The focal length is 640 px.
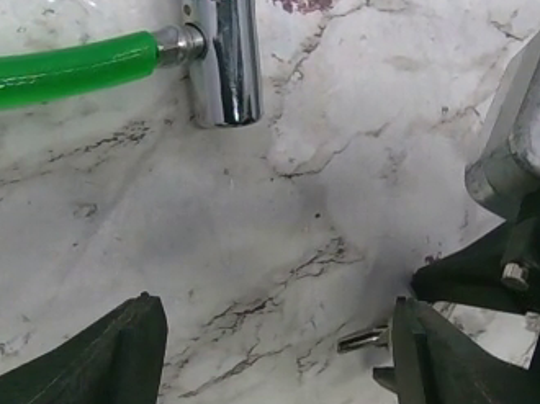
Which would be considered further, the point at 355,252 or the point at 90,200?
the point at 355,252

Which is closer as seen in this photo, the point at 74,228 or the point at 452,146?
the point at 74,228

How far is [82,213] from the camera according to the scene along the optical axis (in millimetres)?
197

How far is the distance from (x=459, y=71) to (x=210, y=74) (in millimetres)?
129

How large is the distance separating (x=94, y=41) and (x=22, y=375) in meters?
0.101

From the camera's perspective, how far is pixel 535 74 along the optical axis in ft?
0.418

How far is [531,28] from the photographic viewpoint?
0.971 feet

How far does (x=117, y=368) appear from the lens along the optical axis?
0.115 metres

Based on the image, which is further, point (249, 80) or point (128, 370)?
point (249, 80)

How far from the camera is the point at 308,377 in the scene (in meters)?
0.259

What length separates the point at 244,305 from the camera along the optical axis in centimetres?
23.6

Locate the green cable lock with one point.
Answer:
(221, 43)

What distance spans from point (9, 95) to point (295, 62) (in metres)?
0.102

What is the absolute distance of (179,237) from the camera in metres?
0.216

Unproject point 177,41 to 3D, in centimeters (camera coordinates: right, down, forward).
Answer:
(-2.6, -4.5, 18.5)

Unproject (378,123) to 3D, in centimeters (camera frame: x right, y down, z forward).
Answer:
(4.3, -3.1, 25.5)

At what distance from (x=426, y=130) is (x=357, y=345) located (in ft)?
0.315

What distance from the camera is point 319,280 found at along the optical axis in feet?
0.830
